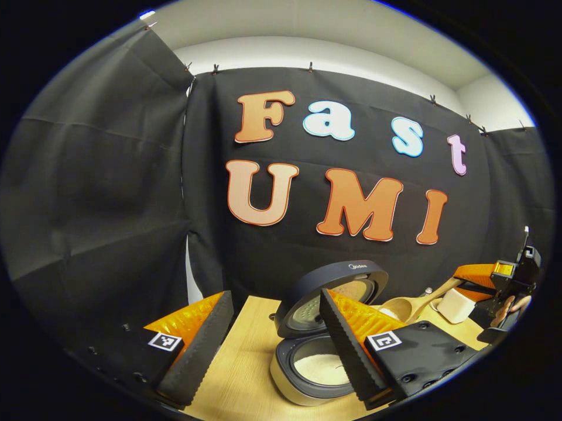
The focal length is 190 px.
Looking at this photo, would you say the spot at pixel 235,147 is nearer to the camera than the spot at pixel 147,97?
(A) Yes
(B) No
B
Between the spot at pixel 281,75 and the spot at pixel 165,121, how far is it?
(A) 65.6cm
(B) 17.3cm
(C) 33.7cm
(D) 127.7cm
A
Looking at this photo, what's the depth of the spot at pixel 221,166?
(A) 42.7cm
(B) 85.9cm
B
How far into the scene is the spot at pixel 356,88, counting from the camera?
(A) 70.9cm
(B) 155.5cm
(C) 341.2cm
A
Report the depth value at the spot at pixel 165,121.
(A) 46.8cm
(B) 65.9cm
B
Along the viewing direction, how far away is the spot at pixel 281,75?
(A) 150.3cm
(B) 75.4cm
B
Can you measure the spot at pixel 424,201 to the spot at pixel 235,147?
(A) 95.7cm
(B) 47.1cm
A
